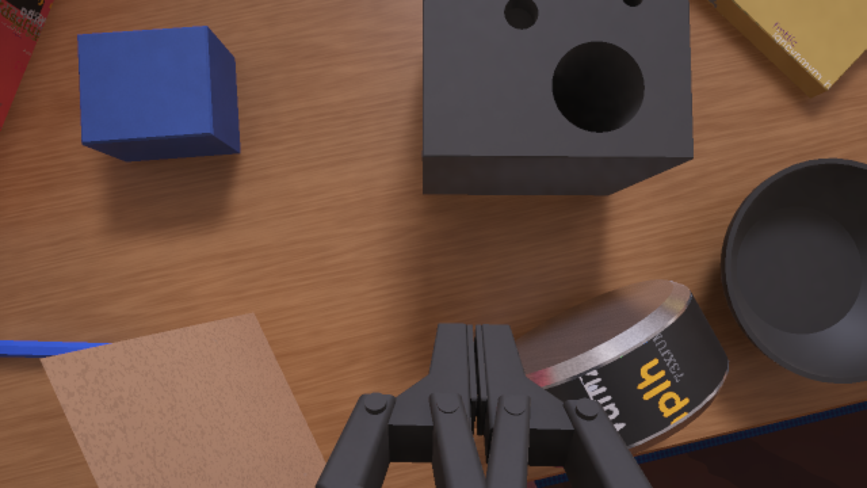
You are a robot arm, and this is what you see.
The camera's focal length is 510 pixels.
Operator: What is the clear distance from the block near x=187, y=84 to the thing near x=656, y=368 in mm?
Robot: 148 millimeters
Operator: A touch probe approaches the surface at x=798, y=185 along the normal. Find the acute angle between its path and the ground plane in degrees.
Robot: 42 degrees
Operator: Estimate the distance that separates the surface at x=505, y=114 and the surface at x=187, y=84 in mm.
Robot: 135 millimeters
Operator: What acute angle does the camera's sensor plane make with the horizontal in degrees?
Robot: 4 degrees
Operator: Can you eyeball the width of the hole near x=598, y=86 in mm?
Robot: 31 millimeters
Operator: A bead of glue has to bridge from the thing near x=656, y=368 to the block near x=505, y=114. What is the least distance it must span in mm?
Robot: 40 millimeters
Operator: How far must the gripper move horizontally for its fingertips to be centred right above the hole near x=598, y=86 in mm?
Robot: 91 millimeters
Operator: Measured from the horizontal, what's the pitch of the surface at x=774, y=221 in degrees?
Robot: 0 degrees
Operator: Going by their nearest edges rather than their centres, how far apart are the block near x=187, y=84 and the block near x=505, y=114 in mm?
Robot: 86 millimeters
